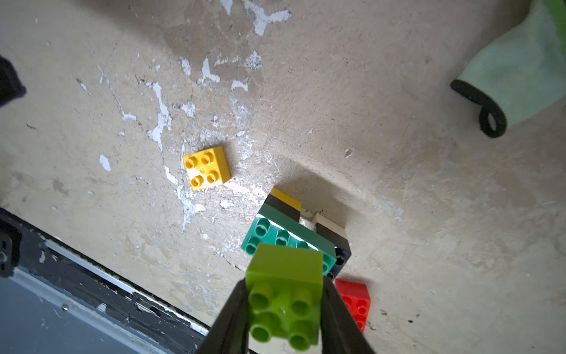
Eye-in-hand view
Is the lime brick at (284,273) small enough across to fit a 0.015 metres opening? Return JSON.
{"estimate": false}
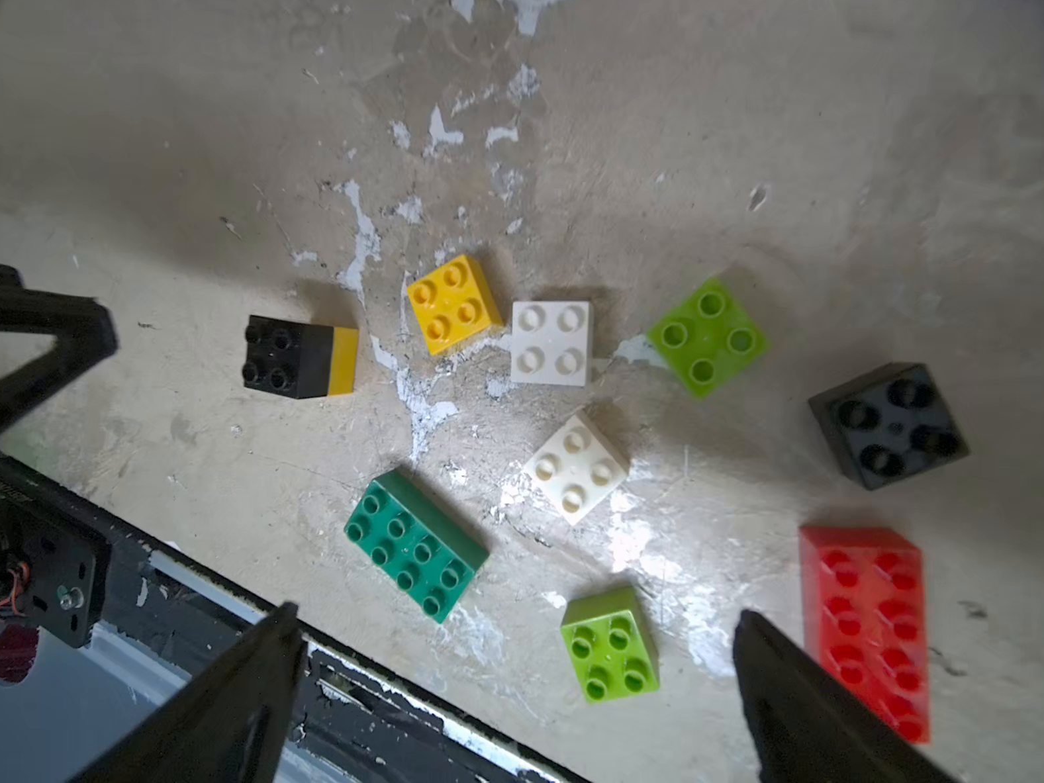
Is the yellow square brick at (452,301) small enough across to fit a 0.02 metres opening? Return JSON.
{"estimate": false}
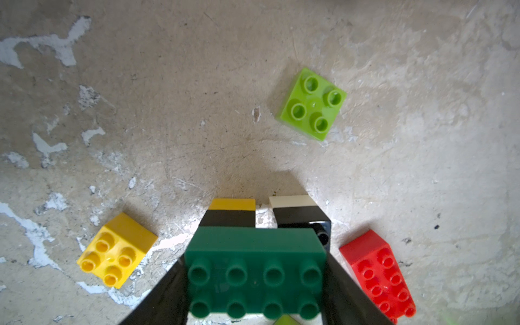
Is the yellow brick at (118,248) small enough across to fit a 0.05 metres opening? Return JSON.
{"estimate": true}
